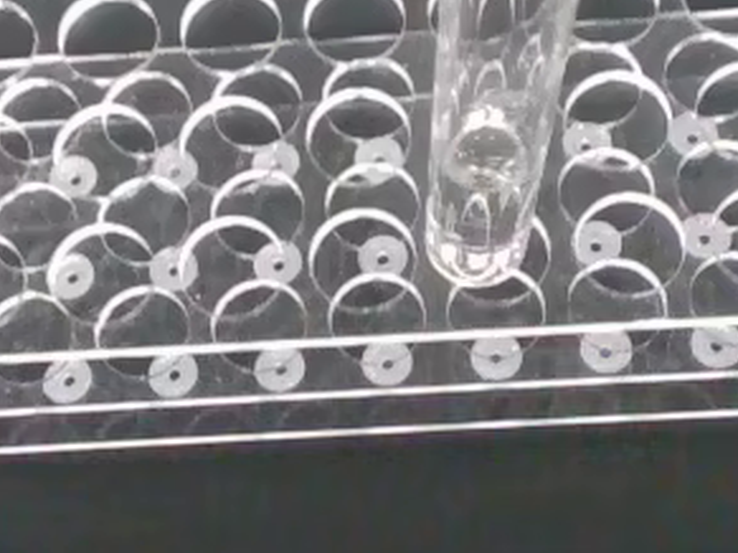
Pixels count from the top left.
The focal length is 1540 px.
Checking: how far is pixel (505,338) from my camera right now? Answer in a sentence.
Pixel (505,338) lies at roughly 13.4 inches from the camera.
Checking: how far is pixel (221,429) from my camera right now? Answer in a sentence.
Pixel (221,429) lies at roughly 13.3 inches from the camera.
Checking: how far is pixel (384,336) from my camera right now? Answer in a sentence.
Pixel (384,336) lies at roughly 13.4 inches from the camera.
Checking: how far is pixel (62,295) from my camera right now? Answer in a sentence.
Pixel (62,295) lies at roughly 13.8 inches from the camera.
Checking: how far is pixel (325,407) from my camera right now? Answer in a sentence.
Pixel (325,407) lies at roughly 13.3 inches from the camera.
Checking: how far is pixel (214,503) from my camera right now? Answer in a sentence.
Pixel (214,503) lies at roughly 13.1 inches from the camera.
